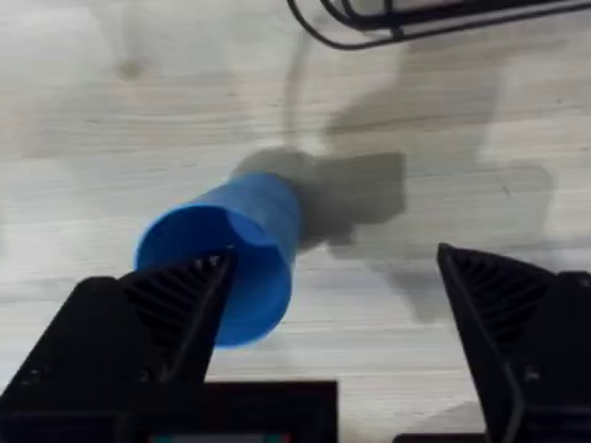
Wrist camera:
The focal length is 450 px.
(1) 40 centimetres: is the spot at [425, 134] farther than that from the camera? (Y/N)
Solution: N
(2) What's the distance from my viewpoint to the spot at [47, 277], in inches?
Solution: 14.3 inches
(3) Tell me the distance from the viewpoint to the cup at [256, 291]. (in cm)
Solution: 26.9 centimetres
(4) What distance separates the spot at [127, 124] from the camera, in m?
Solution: 0.310 metres
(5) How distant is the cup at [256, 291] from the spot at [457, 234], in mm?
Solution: 139 millimetres
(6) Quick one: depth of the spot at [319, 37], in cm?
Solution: 27.0 centimetres
